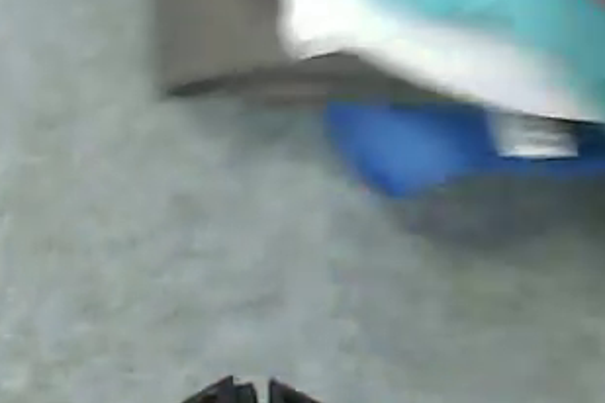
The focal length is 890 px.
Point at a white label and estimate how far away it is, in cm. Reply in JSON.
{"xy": [519, 135], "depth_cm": 19.5}
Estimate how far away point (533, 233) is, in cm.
23.2
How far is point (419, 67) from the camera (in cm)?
18.5
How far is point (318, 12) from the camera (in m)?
0.178
